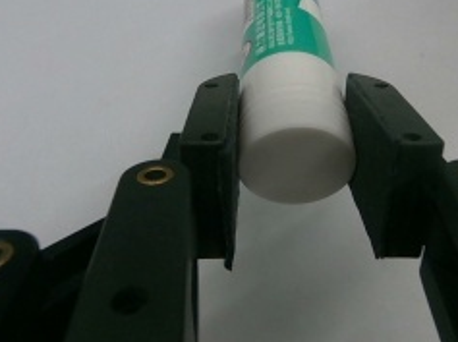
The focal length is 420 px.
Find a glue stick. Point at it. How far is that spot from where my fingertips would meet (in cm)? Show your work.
Where the fingertips would meet: pixel (300, 137), depth ~ 11.2 cm
Glue stick: pixel (294, 130), depth ~ 8.9 cm
Forward = object depth - fingertip depth = 8.9 - 11.2 = -2.3 cm
Right of the fingertips ~ -0.3 cm
Down from the fingertips ~ -0.2 cm
Distance = sqrt(forward**2 + right**2 + down**2) = sqrt((-2.3)**2 + (-0.3)**2 + (-0.2)**2) = 2.3 cm
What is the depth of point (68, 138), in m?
0.15
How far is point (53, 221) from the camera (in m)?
0.13
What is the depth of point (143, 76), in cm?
16.6
